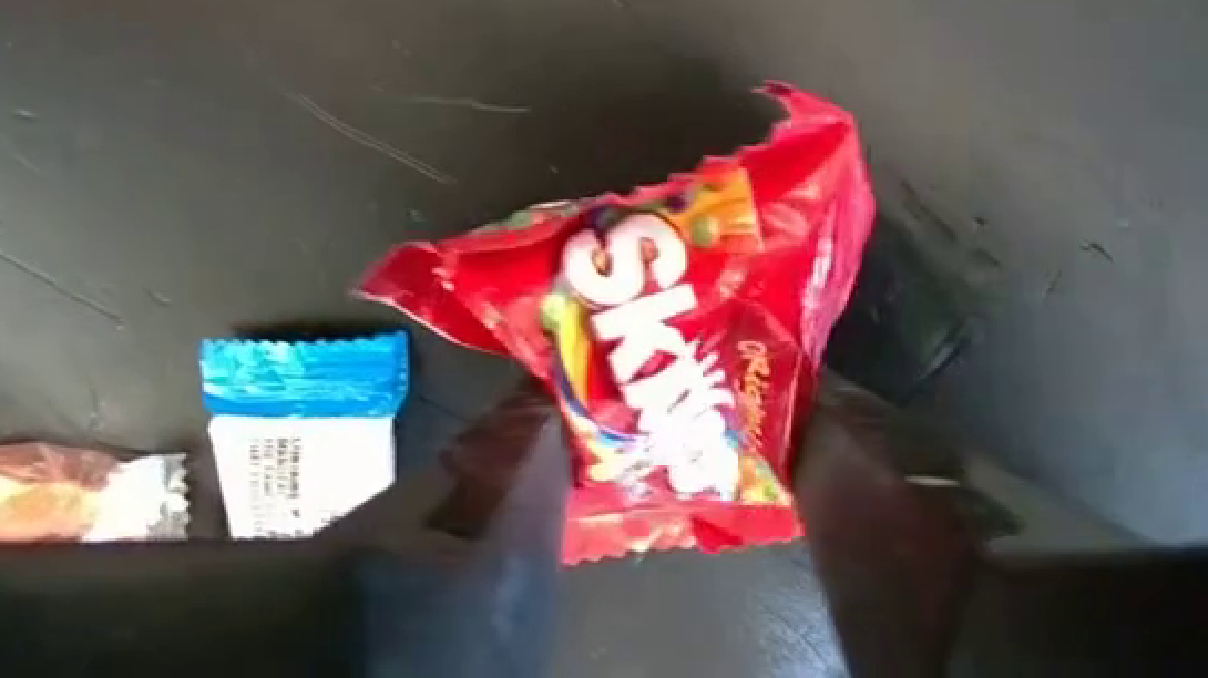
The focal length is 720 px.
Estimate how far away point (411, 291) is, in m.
0.094
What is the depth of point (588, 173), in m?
0.109
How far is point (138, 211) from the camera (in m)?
0.117
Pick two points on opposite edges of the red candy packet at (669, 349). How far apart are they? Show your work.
Real span ≈ 5.1 cm
Edge pixels: (601, 195), (756, 543)
Apparent span = sqrt((756 - 601)^2 + (543 - 195)^2) = 381 px
